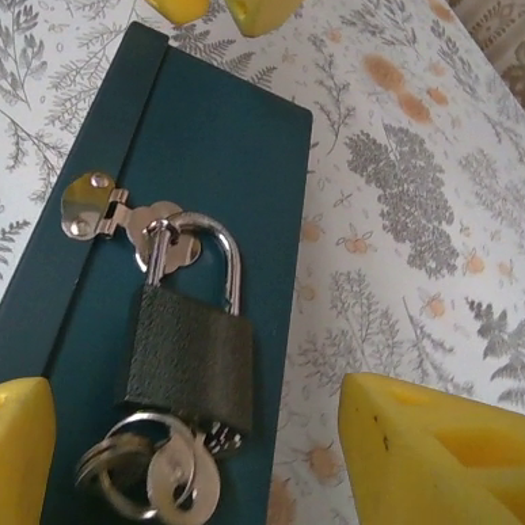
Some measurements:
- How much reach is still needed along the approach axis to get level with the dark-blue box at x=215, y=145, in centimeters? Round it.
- 10 centimeters.
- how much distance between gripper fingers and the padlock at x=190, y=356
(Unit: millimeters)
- 24 millimeters.
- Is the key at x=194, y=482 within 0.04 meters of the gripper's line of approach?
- Yes.
